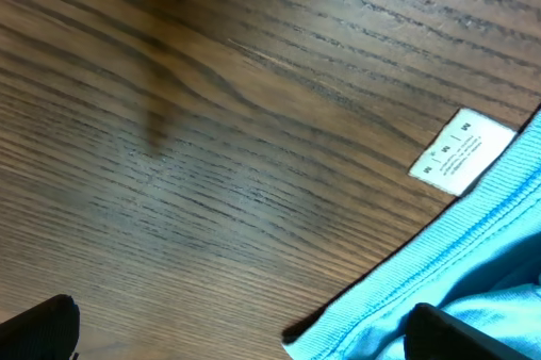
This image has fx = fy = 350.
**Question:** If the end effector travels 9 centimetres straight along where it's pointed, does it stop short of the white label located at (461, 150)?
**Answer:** No

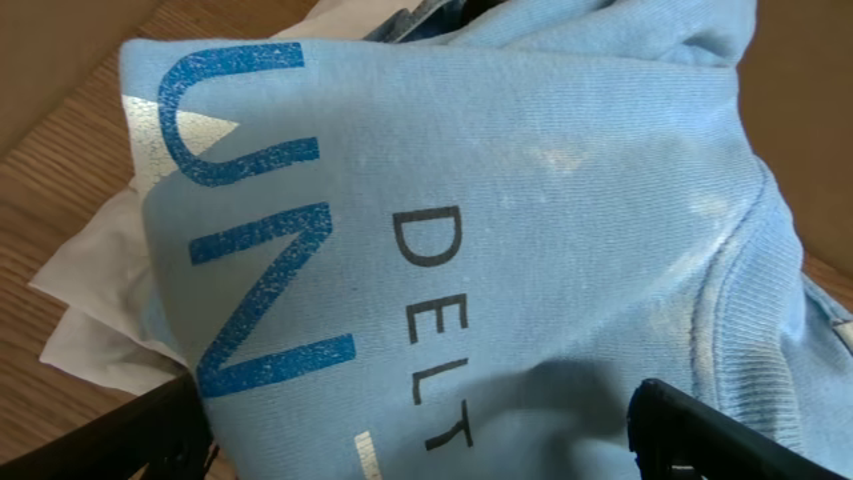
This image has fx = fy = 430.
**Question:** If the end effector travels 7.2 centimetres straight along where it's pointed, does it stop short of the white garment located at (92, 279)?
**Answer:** Yes

